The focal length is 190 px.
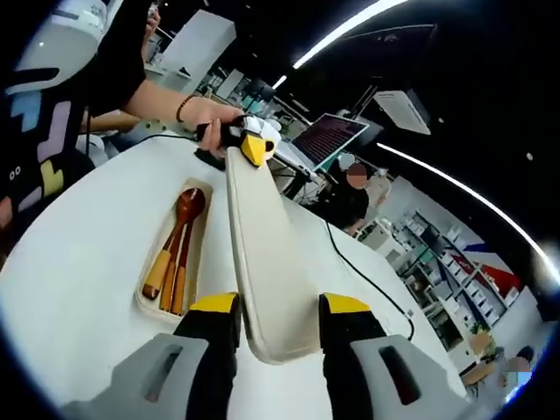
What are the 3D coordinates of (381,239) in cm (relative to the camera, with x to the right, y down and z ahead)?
(177.6, 51.6, 297.1)

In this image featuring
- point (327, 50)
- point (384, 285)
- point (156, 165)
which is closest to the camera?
point (156, 165)

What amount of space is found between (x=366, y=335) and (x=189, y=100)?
370 mm

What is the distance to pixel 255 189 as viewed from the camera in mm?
183

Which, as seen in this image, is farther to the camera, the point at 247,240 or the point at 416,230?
the point at 416,230

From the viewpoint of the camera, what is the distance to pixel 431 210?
13.324ft

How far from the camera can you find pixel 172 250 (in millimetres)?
174

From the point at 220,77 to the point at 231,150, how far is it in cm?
539.3

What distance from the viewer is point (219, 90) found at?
4.25 metres

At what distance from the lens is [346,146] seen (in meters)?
0.54

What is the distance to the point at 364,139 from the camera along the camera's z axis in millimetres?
1650

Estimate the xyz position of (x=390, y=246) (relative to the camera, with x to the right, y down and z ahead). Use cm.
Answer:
(199.0, 66.7, 300.6)

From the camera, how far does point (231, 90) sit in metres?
4.33

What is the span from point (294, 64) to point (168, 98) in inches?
194.27

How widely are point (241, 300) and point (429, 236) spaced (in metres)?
4.02

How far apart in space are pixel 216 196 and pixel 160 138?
227 millimetres

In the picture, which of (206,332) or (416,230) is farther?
(416,230)

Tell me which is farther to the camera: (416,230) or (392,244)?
(416,230)

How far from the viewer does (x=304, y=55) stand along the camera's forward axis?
3.18 m

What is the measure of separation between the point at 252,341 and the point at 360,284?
0.44m

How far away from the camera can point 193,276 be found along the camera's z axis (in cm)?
17.9

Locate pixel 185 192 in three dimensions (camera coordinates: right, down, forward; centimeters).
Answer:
(-13.5, -2.5, 24.8)

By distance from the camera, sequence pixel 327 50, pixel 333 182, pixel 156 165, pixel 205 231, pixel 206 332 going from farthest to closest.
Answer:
pixel 327 50 → pixel 333 182 → pixel 156 165 → pixel 205 231 → pixel 206 332
